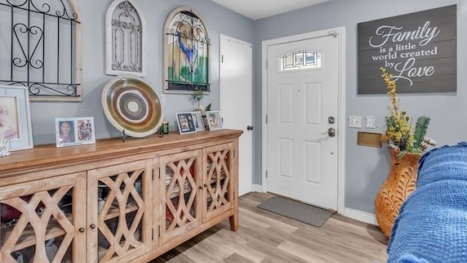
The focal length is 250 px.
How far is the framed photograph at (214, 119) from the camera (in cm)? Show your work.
Edges: (214, 110), (214, 129)
Actual size ≈ 19.4 cm
Size in the image = 129 − 110 = 19 px
Depth = focal length × actual size ÷ size in the image = 250 × 19.4 ÷ 19 = 255.3 cm
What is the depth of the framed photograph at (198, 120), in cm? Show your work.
Edges: (196, 111), (200, 130)
Actual size ≈ 20.0 cm
Size in the image = √((200 − 196)² + (130 − 111)²) = 19 px
Depth = focal length × actual size ÷ size in the image = 250 × 20.0 ÷ 19 = 263.2 cm
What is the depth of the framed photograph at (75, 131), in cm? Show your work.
Edges: (55, 131), (94, 131)
Actual size ≈ 25.5 cm
Size in the image = 94 − 55 = 39 px
Depth = focal length × actual size ÷ size in the image = 250 × 25.5 ÷ 39 = 163.5 cm
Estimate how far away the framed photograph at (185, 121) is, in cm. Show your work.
Edges: (184, 112), (187, 133)
Actual size ≈ 19.9 cm
Size in the image = √((187 − 184)² + (133 − 112)²) = 21 px
Depth = focal length × actual size ÷ size in the image = 250 × 19.9 ÷ 21 = 236.9 cm
